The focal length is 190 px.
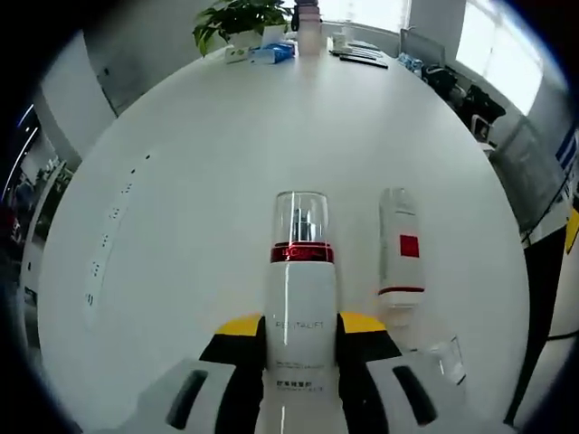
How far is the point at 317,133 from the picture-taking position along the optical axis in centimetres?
21.0

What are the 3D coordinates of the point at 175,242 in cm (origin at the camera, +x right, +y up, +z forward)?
(-11.4, -1.2, 15.2)

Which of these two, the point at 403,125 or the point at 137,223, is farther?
the point at 403,125

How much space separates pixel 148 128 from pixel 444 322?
554mm

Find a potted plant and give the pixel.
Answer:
[237,18]

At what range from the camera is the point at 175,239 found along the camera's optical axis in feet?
0.504

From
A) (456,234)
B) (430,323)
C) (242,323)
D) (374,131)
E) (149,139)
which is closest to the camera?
(242,323)

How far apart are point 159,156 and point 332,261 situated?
27.9 cm

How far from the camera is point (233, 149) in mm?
203

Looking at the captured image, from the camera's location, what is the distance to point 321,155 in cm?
19.1

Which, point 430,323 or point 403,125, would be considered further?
point 403,125

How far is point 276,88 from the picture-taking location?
11.24 inches

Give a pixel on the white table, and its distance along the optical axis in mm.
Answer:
[208, 163], 195 mm

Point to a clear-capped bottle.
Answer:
(303, 303)

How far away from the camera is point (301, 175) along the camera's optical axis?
179 millimetres

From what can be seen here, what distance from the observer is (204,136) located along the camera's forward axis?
0.729ft

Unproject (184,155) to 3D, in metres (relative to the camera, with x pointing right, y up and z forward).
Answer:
(-0.152, 0.099, 0.208)

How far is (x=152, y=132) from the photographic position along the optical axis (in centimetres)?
25.9

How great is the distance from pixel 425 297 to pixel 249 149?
230 mm

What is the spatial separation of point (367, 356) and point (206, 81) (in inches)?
24.27

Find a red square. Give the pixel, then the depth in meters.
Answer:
(410, 246), 0.114 meters
